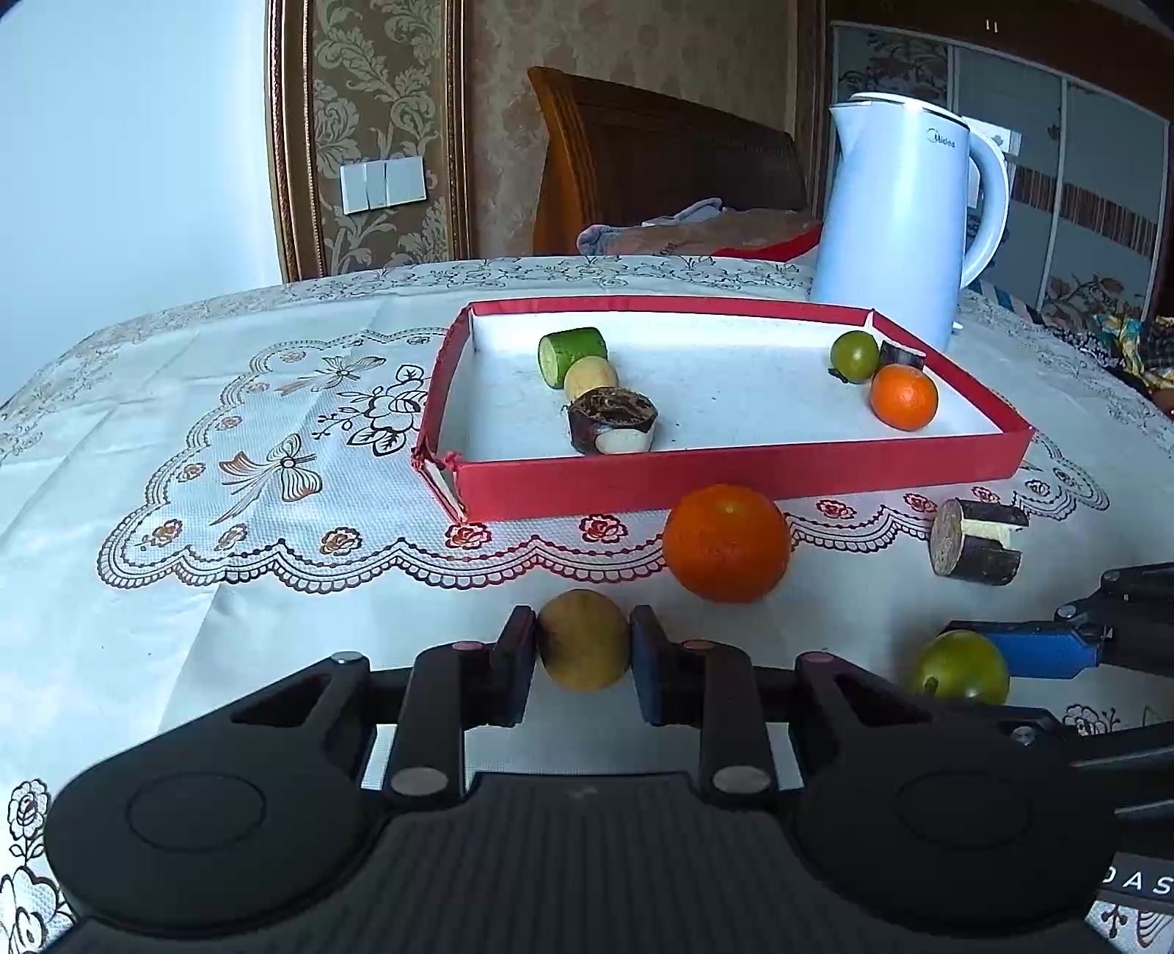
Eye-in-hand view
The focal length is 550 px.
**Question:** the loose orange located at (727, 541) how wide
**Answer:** I'd say 4.4 cm.

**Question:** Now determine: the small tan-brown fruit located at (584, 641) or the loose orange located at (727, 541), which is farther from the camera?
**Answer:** My answer is the loose orange.

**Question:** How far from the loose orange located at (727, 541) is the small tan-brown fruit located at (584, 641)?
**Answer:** It's about 6.2 cm.

